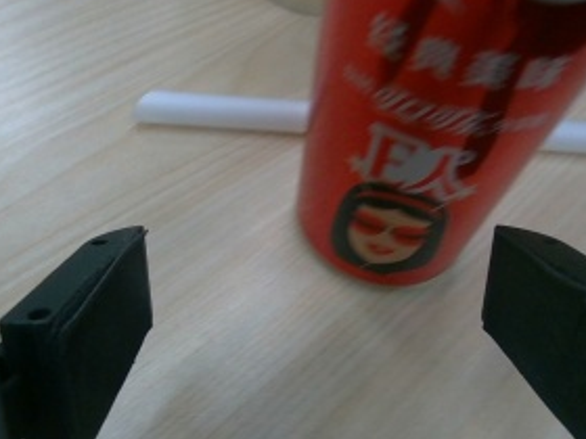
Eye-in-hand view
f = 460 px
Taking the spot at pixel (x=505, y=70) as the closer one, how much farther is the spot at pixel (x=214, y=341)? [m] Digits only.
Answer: 0.056
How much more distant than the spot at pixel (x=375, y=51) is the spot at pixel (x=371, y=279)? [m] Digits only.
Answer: 0.056
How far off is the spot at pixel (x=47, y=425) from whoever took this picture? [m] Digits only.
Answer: 0.064
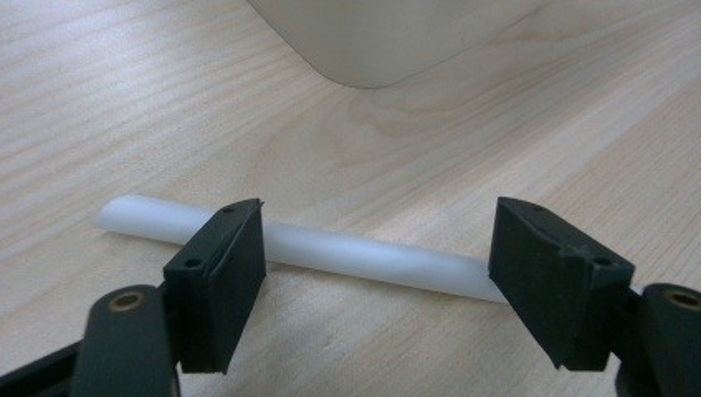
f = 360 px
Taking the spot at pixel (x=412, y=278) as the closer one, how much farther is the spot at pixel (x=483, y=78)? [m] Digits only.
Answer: 0.052
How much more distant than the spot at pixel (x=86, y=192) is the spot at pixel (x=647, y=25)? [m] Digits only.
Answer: 0.074
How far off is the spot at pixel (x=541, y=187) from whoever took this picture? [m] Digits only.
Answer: 0.137
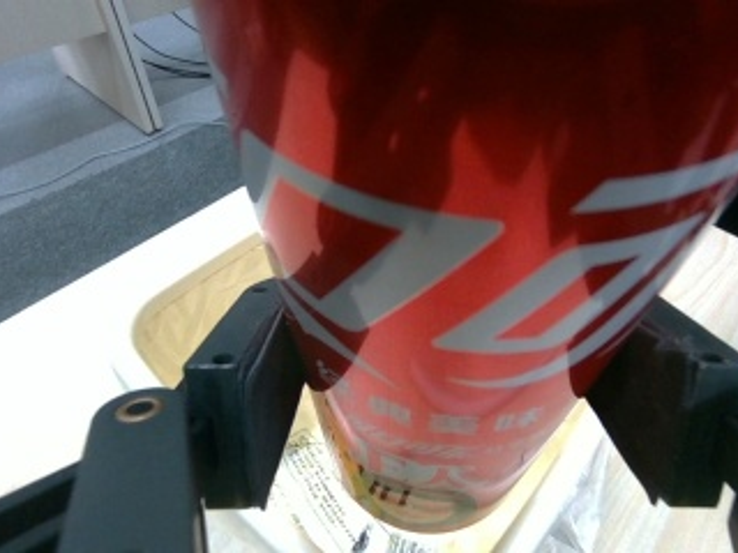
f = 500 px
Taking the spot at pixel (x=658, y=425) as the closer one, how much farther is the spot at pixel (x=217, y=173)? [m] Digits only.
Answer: 1.382
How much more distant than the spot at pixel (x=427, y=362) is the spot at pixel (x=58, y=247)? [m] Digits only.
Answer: 1.201
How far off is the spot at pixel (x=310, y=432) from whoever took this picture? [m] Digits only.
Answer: 0.304
